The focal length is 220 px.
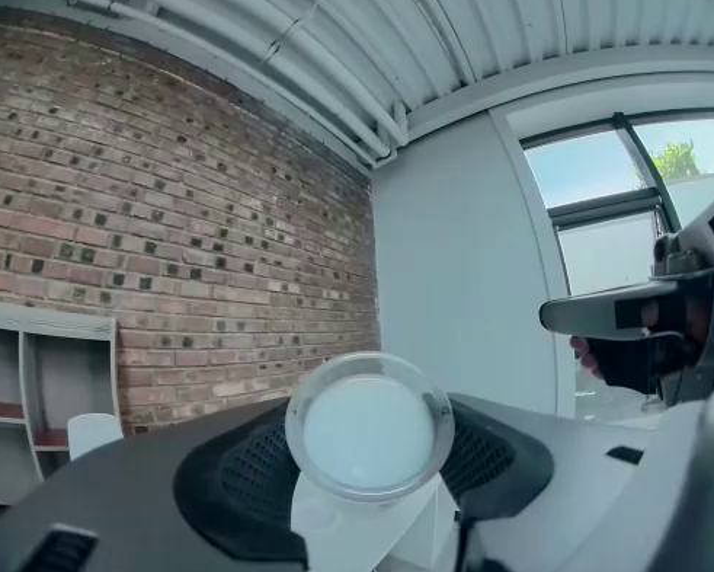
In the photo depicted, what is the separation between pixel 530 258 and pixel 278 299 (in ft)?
4.184

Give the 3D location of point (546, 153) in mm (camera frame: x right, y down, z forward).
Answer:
(1385, -1006, 1172)

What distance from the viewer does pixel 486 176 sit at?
3.828 ft

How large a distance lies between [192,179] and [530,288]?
63.23 inches

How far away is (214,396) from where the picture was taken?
0.643 metres

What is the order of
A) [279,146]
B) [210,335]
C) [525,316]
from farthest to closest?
[279,146] > [525,316] > [210,335]

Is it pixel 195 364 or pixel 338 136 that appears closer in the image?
pixel 195 364

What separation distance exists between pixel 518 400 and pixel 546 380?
7.07 inches

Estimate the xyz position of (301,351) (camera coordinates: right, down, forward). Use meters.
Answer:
(-0.255, 0.299, 0.970)

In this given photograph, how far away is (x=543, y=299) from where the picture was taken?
91.0 cm

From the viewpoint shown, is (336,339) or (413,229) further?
(413,229)

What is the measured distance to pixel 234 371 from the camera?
72.1cm

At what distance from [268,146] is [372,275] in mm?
1013

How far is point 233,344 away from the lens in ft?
2.433

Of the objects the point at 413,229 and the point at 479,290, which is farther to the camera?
the point at 413,229

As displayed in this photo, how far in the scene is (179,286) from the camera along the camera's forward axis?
0.628m

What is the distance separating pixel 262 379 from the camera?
799 millimetres

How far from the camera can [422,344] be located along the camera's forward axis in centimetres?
129.6

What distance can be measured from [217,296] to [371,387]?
2.700 ft

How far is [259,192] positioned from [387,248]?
0.930m

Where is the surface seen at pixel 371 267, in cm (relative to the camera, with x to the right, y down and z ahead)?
(10.2, -13.4, 153.4)

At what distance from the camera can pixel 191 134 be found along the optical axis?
0.683 metres

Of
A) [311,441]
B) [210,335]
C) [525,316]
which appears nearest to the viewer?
[311,441]
